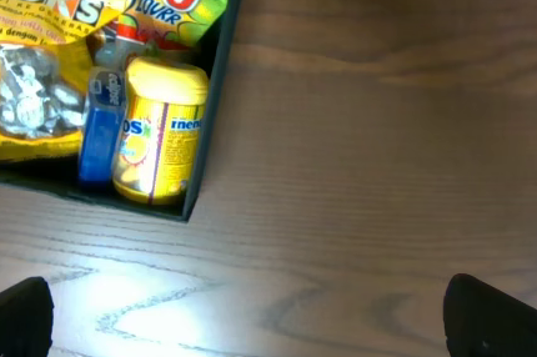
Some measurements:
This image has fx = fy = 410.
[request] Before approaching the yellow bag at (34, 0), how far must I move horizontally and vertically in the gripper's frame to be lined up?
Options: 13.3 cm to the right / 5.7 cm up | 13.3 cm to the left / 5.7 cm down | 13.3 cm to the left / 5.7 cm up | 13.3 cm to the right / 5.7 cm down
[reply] 13.3 cm to the left / 5.7 cm up
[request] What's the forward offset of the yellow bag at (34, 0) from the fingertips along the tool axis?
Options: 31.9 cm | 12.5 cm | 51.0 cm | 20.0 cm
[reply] 20.0 cm
